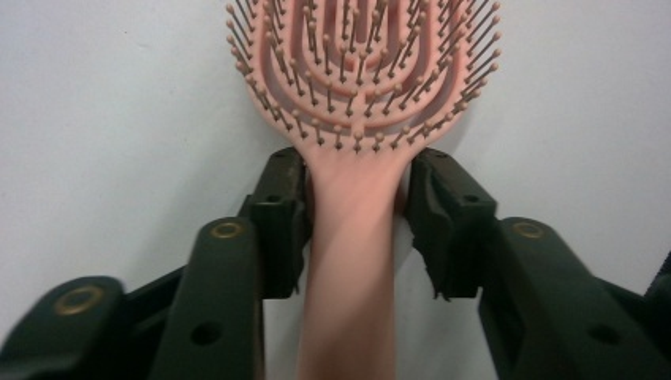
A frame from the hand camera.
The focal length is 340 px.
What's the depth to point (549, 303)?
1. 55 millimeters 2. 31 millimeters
1.
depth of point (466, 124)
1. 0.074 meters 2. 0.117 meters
2.
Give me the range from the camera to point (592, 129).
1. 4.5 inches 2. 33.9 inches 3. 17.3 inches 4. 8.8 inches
1.
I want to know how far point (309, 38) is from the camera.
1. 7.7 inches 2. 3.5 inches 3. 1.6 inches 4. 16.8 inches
2.
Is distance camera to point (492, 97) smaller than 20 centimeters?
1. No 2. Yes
2.
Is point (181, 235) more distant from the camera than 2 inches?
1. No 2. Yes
2.
